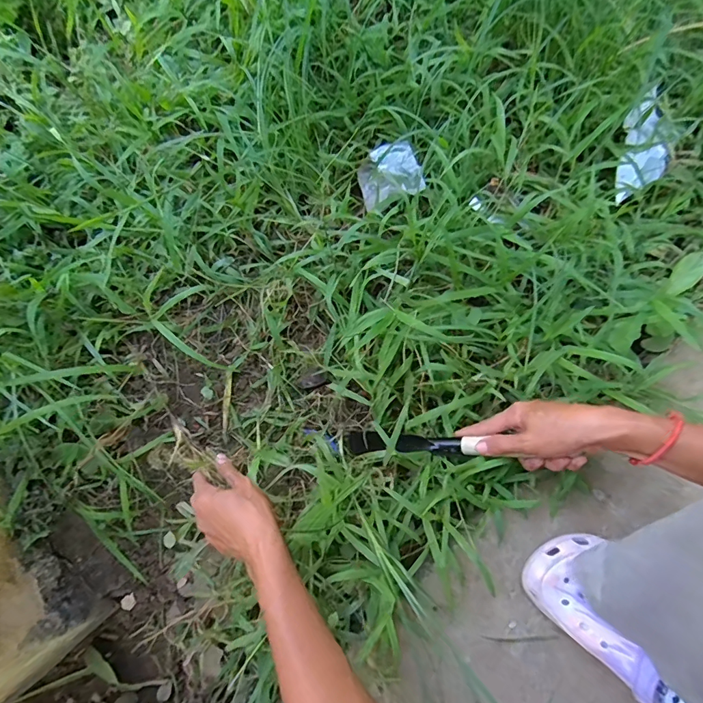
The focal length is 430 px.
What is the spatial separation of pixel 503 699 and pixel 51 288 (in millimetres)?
734

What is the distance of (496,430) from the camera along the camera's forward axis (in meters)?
0.467

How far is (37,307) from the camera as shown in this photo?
0.542m

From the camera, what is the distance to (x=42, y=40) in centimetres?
71.1

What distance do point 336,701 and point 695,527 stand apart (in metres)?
0.266

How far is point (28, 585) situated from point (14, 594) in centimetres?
2.2

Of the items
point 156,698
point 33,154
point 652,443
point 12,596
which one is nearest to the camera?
point 652,443

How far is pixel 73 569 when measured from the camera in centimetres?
56.2

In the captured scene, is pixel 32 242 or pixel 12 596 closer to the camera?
pixel 12 596

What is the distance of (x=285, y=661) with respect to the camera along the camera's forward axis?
1.067 feet

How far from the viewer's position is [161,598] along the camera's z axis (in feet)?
1.957

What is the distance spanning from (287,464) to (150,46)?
0.693 meters

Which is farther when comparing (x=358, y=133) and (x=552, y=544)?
(x=358, y=133)

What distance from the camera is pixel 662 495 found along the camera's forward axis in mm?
504

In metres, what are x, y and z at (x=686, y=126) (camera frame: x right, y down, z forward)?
(0.447, -0.300, 0.578)

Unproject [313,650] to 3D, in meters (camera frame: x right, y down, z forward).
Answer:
(-0.029, 0.233, 0.330)

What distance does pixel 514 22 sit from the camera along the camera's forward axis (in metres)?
0.599

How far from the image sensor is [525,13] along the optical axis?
0.579m

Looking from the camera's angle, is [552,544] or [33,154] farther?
[33,154]

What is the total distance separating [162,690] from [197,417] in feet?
1.207

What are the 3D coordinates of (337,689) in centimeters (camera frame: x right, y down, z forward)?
(-1.0, 25.0, 31.4)

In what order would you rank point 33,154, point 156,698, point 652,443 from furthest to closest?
point 33,154, point 156,698, point 652,443

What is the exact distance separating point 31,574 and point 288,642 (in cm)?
36.9
